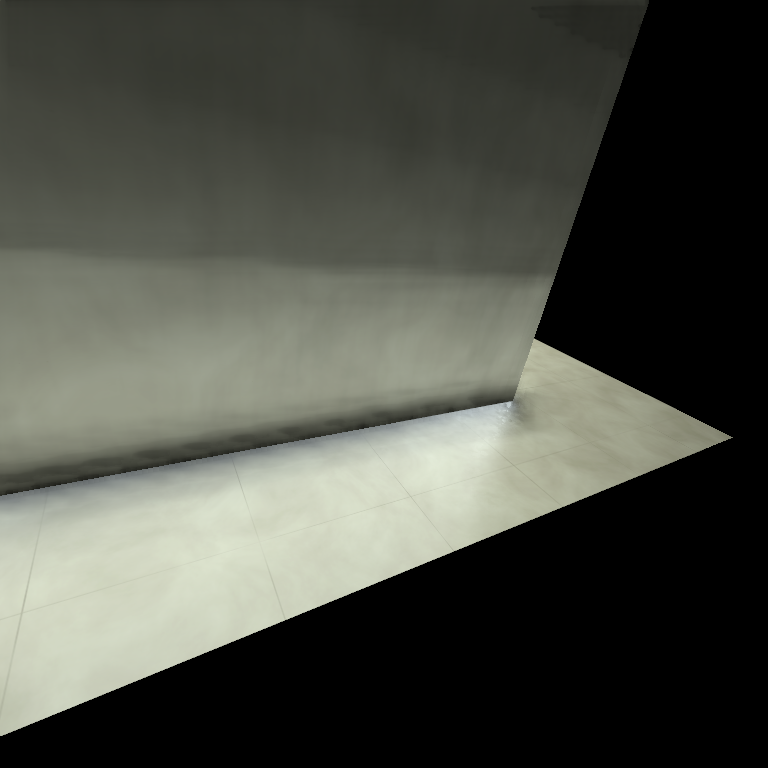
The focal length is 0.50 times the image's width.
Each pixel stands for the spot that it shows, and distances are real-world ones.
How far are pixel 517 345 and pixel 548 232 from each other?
0.61 m

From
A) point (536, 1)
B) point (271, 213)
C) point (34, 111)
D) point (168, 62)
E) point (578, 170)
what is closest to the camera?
point (34, 111)

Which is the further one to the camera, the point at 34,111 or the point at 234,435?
the point at 234,435

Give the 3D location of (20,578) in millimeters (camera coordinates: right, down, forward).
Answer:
(-1000, 535, 1095)

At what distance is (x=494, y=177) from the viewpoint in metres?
1.68

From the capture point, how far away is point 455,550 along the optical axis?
140.4 centimetres

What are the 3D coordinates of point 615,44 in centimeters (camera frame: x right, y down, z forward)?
(96.9, -142.2, 166.6)

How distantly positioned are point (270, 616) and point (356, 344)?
3.450 feet

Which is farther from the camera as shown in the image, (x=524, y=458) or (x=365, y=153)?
(x=524, y=458)

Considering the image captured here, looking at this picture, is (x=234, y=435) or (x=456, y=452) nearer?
(x=234, y=435)

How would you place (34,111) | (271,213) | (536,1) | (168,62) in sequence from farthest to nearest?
(536,1) → (271,213) → (168,62) → (34,111)

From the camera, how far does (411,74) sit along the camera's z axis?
133.5 cm

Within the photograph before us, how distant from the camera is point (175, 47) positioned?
3.375 ft

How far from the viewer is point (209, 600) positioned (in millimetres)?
1119

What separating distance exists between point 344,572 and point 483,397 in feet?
4.61

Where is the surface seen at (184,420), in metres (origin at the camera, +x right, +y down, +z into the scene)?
(-0.759, 0.139, 1.514)

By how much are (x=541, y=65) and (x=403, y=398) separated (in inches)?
58.70

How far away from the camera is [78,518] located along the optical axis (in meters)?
1.29

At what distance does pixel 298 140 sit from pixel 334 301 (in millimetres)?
555

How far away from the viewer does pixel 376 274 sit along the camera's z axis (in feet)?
5.33

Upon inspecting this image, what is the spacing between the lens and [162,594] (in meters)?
1.11

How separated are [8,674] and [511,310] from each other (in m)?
2.22

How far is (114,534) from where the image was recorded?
125.9cm
